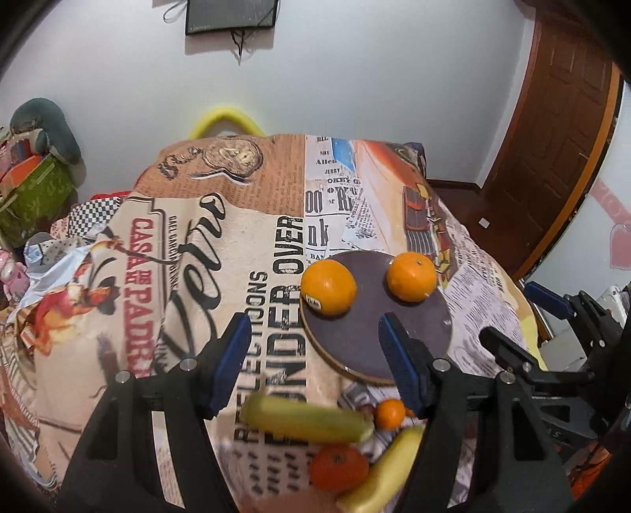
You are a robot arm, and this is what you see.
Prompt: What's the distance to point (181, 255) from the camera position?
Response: 274 millimetres

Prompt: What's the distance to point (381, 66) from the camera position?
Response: 988 millimetres

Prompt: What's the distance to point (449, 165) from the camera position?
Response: 1651 millimetres

